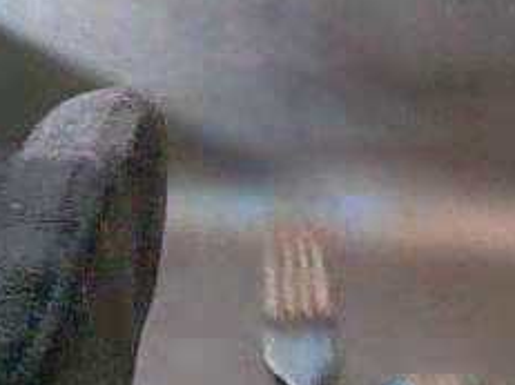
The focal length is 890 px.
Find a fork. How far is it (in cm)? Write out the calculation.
Position in the image: (302, 357)
Edges: (264, 333), (331, 333)
Span in the image = 331 - 264 = 67 px
Real span: about 2.3 cm
Depth = focal length * real span / span in the image = 890 * 2.3 / 67 = 30.6 cm
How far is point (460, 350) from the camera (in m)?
0.298
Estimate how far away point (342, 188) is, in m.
0.327
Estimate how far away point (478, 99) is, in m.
0.294
